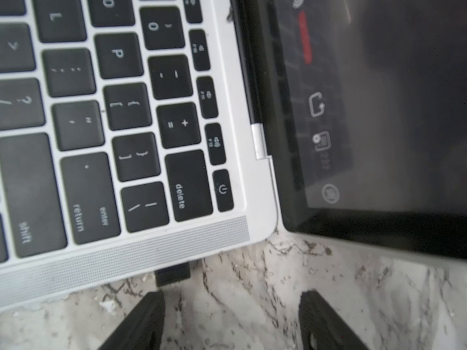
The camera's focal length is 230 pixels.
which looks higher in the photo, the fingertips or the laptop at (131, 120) The laptop at (131, 120).
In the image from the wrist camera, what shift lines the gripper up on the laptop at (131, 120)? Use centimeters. Left by 4.3 cm, up by 6.7 cm.
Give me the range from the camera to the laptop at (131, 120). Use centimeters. 9.0 cm.
